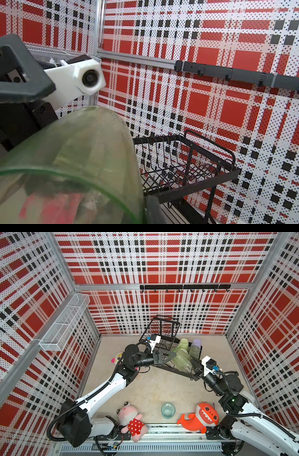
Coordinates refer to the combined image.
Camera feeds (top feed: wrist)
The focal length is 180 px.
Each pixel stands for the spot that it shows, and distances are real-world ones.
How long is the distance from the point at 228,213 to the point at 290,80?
0.449 m

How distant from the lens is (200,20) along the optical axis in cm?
60.9

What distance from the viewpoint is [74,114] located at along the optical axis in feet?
0.392

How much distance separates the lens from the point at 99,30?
0.858m

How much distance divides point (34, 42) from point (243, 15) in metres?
0.712

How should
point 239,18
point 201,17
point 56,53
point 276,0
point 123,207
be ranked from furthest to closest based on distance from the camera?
point 56,53 → point 201,17 → point 239,18 → point 276,0 → point 123,207

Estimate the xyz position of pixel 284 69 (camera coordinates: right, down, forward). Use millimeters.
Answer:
(355, -104, 501)

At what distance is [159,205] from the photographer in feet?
0.289

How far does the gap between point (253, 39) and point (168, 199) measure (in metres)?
0.479

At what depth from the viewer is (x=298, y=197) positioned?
0.529 meters

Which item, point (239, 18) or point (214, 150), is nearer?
point (239, 18)

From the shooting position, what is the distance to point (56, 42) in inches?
28.62

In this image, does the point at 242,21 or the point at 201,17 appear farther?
the point at 201,17

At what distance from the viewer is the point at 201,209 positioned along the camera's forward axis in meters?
0.701

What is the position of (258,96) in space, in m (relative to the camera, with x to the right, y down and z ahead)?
(0.315, -0.041, 0.547)

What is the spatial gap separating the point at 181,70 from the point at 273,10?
0.922 feet

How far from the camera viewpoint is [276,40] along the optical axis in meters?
0.503

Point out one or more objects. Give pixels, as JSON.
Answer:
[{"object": "rack", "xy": [216, 176]}]
